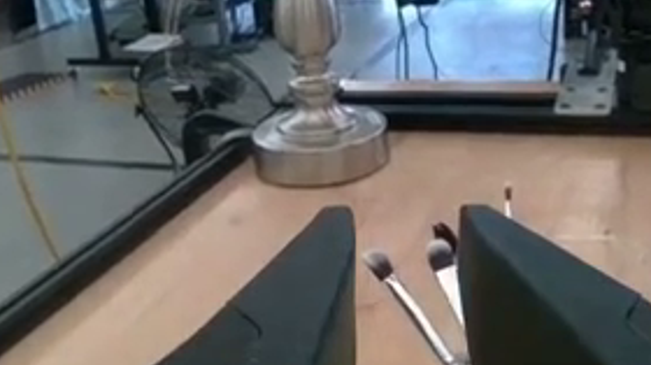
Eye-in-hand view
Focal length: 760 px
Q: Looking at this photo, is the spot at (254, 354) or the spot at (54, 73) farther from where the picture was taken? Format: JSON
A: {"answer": "spot at (54, 73)"}
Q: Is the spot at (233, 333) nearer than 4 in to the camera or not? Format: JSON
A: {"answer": true}
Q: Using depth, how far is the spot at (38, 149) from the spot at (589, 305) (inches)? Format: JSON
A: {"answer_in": 148.0}
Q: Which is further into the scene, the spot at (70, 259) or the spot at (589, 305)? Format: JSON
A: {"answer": "spot at (70, 259)"}
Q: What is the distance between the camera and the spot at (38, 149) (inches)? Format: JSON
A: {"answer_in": 140.3}
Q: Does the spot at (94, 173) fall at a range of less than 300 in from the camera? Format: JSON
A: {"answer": true}
